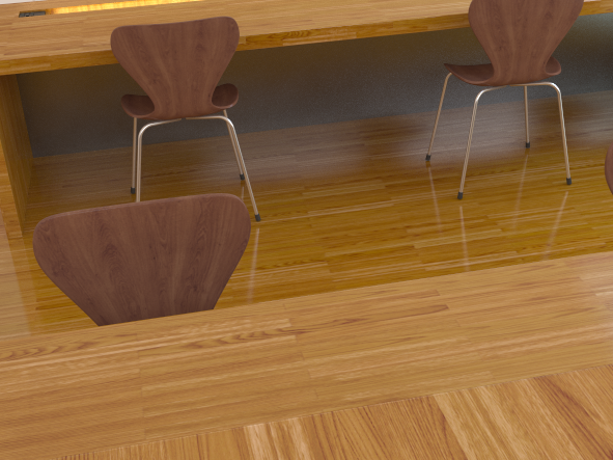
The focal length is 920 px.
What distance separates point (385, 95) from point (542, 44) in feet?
3.27

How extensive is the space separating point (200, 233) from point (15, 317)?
1190 millimetres

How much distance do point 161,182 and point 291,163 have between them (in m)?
0.51

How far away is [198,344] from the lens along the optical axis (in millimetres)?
1412

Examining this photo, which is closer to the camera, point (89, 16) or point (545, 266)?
point (545, 266)

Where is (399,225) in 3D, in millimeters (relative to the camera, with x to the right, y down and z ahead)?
(311, -13, 3066)

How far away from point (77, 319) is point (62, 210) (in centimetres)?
77

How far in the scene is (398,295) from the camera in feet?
4.96

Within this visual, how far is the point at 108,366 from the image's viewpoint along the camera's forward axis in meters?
1.37

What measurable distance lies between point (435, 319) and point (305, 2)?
2109mm

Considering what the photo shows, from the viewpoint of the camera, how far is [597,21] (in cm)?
400

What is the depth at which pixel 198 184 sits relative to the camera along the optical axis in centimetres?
345

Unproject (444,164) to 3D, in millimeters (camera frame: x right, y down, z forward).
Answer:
(523, -246, 3504)

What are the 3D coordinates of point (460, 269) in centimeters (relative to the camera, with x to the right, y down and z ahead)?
(47, 12, 279)

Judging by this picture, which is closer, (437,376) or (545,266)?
(437,376)

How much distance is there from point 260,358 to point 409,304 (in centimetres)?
27

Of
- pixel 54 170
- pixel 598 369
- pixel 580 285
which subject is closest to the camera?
pixel 598 369

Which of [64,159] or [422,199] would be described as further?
[64,159]

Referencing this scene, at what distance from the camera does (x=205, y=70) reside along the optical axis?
9.52ft

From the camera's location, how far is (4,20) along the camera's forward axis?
329 centimetres

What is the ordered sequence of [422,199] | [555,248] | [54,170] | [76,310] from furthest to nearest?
[54,170] > [422,199] > [555,248] > [76,310]

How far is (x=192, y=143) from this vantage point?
12.5 feet

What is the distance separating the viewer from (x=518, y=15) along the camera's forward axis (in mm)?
2970
